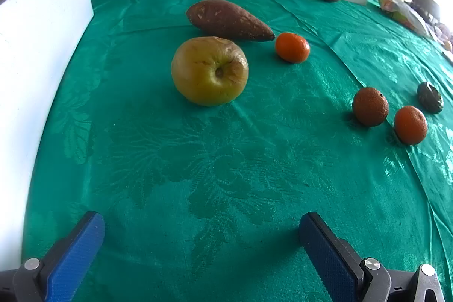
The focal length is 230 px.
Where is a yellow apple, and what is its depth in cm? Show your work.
Pixel: (208, 67)
Edges: (172, 75), (248, 66)
Apparent span = √((248 - 172)² + (75 - 66)²) = 77 px
True span ≈ 4.8 cm
Distance from the camera = focal length × true span / apparent span = 230 × 4.8 / 77 = 14.3 cm
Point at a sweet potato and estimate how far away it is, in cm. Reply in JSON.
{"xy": [219, 18], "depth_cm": 20.1}
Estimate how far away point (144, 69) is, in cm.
19.1
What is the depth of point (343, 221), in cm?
11.0
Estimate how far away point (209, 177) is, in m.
0.130
